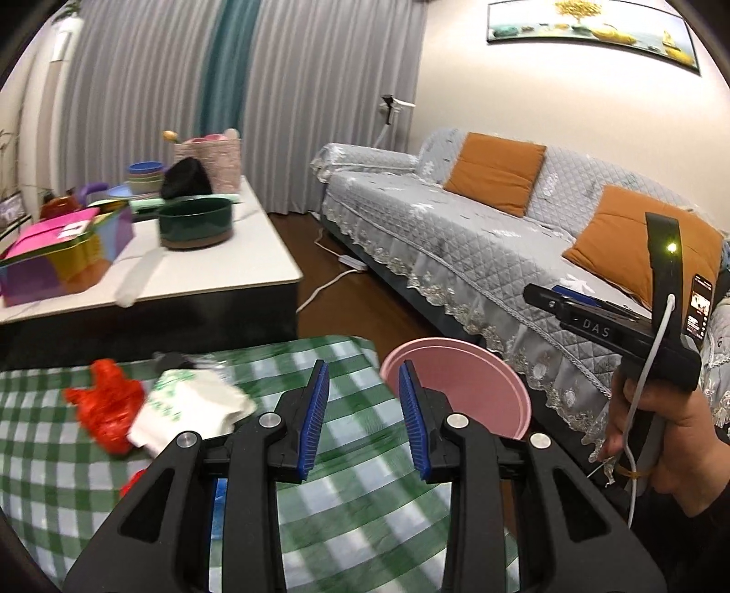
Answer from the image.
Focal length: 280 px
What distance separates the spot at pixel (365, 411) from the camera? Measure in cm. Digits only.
30.2

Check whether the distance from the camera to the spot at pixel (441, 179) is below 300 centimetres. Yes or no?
yes

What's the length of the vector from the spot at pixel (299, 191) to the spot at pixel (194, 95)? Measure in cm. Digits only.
118.5

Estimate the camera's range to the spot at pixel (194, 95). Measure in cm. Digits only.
129.6

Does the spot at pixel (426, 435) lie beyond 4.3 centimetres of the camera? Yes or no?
yes

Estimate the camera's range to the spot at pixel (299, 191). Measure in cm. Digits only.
210.4

